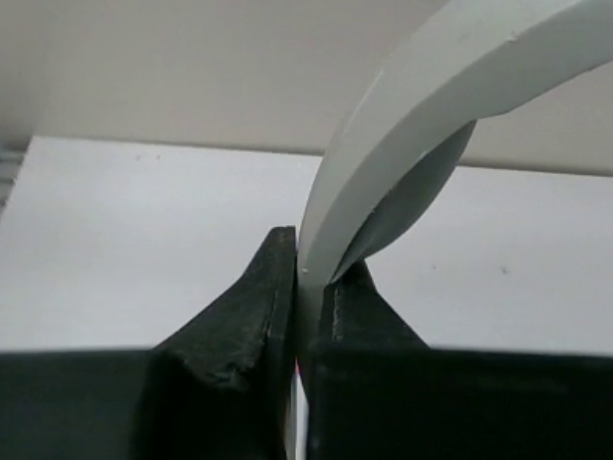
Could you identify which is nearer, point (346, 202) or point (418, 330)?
point (346, 202)

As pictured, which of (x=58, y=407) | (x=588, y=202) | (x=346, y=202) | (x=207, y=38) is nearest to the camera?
(x=58, y=407)

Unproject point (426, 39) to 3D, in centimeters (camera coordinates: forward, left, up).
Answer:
(9.3, -1.9, 3.0)

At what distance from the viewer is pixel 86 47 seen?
634mm

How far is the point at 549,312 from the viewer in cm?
67.4

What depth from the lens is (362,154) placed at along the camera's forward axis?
9.7cm

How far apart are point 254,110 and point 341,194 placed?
0.619m

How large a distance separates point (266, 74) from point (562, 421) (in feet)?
2.117

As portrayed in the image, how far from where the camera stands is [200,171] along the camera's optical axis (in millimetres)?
748

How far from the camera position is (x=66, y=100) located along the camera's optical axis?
0.711 m

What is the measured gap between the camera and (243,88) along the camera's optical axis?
0.672 meters

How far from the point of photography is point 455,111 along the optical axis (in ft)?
0.290

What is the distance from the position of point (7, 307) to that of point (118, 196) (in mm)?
164

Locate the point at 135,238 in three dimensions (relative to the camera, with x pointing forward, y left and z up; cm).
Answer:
(69.9, 19.0, -0.8)

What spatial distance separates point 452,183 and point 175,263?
1.130ft

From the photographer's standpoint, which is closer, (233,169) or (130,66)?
(130,66)

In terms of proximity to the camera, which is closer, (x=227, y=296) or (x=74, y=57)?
(x=227, y=296)

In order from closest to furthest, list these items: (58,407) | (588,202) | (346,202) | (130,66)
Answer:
(58,407) → (346,202) → (130,66) → (588,202)

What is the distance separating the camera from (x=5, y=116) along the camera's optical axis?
0.744 m

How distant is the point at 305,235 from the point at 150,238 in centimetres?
61.5

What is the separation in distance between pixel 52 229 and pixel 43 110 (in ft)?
0.474

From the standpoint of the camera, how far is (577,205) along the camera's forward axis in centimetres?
74.7

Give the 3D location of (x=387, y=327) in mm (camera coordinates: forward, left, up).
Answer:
(90, -12, -14)
